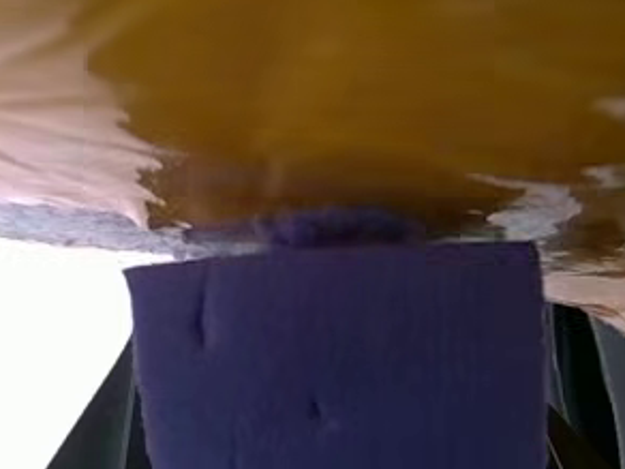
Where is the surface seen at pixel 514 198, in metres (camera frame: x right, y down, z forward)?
(0.014, -0.003, 0.062)

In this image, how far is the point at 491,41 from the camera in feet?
0.140

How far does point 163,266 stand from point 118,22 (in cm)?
2.0

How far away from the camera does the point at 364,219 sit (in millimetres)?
62

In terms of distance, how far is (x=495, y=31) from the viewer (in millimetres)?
42

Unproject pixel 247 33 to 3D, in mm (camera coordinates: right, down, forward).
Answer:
(-3, -10, 43)

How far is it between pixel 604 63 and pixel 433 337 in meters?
0.023

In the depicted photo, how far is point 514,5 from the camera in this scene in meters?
0.040

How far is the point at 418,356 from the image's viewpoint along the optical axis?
59 millimetres

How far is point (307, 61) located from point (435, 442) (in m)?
0.029

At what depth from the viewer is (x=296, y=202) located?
2.51 inches

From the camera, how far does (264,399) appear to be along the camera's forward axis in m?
0.059

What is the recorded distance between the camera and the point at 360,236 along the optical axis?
62 millimetres

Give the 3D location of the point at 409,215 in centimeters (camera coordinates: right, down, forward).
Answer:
(0.7, -0.1, 6.4)

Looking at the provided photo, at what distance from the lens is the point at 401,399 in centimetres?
5.9
